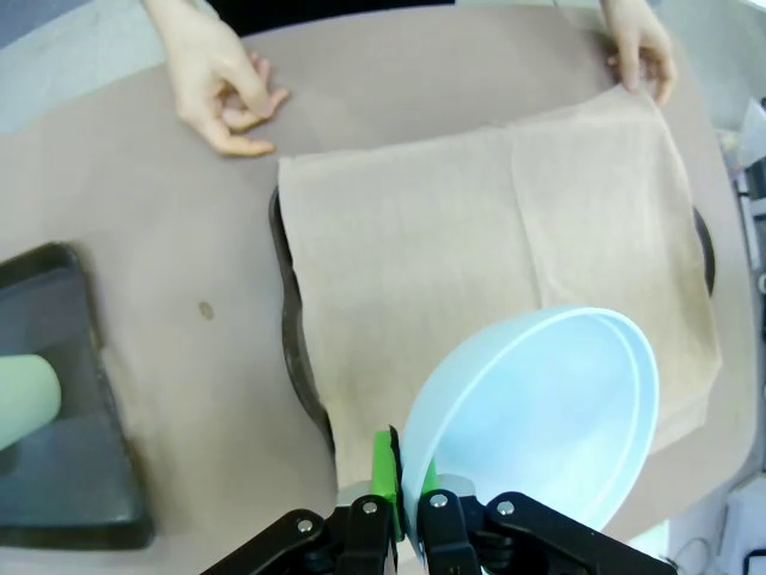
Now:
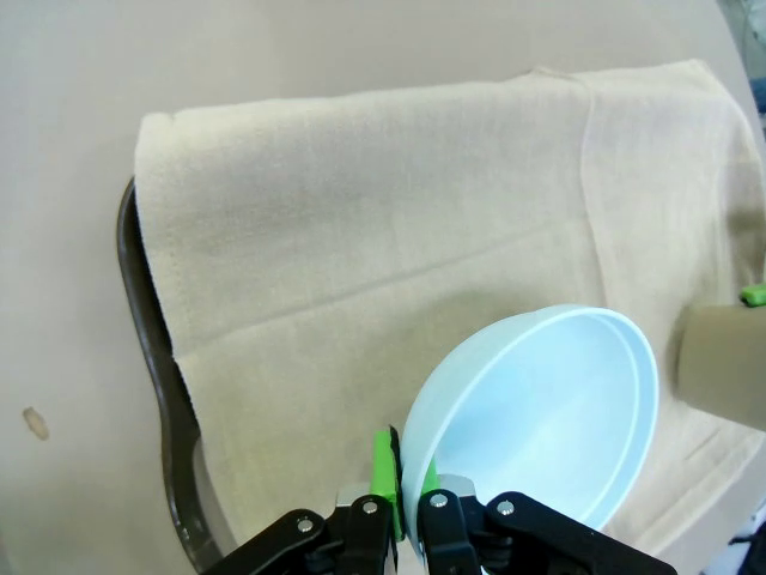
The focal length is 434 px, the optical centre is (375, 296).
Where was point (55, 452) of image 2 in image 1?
[215, 325]
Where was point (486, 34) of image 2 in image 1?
[453, 106]
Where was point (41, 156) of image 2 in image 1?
[218, 182]
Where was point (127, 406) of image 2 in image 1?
[258, 301]
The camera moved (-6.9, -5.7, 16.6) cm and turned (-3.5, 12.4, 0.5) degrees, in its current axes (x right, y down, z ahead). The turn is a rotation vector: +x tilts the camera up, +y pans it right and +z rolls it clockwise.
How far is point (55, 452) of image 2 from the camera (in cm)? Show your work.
Same point in image 1: (215, 325)
Lens distortion: too large to triangulate
Depth by eye ≈ 13.3 cm
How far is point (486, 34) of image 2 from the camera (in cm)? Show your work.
Same point in image 1: (453, 106)
Lens distortion: too large to triangulate
Depth by eye ≈ 19.8 cm
